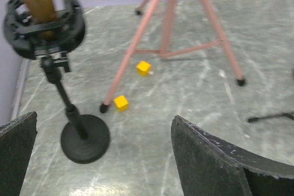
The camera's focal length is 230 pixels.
the mount at pixel 43,25 along-axis offset from fingertips ... 14.6 cm.
lateral correction for the mount at pixel 43,25 ... 7.6 cm left.
